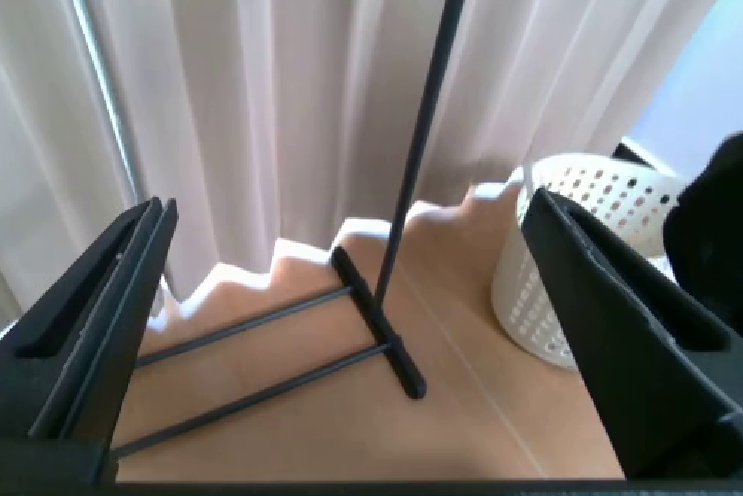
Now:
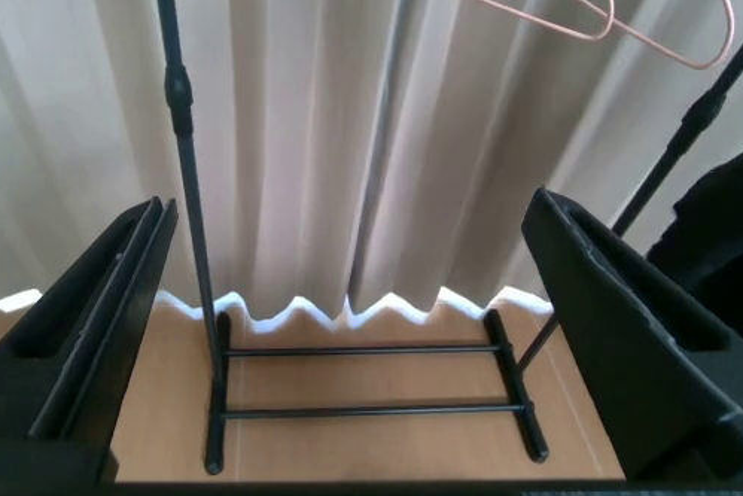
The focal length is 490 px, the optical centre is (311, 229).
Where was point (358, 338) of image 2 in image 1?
[192, 329]
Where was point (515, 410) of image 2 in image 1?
[384, 350]
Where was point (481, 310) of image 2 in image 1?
[326, 252]
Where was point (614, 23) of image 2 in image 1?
out of view
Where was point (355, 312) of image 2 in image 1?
[178, 299]
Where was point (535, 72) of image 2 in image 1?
out of view
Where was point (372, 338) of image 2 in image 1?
[210, 323]
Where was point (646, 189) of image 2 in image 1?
[440, 48]
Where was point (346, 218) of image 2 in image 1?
[105, 188]
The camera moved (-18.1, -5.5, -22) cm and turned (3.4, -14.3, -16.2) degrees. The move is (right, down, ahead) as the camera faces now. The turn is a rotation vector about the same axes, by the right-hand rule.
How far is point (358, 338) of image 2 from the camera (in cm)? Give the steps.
In image 1: (192, 329)
Lens distortion: small
With the camera's turn undone = (192, 329) rotated by (-3.4, 14.3, 16.2) degrees = (288, 336)
Disparity in x = 288 - 358 = -70 px
Pixels from centre = 288 - 311 = -23 px
Depth = (focal length * move right - pixels from centre * move ahead) / disparity = (490 * (-18.1) - (-23) * (-22)) / (-70) = (-8869 - 506) / (-70) = -9375 / (-70) = 133.9 cm
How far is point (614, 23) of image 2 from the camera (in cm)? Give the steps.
In image 1: out of view, so can't triangulate
Estimated depth ≈ 78.5 cm
